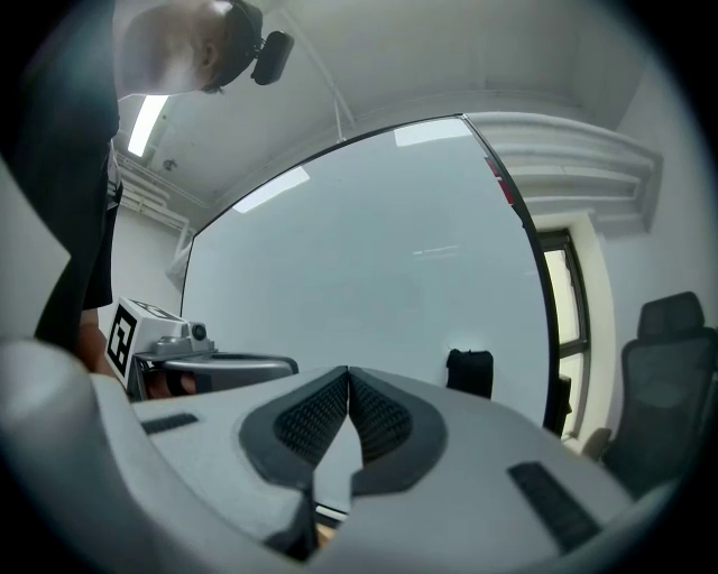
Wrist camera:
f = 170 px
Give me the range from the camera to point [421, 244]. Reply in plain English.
Estimated at 273 mm.

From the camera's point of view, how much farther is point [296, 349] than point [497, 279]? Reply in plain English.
Depth difference is 102 mm.

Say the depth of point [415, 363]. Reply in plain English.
Estimated at 241 mm.

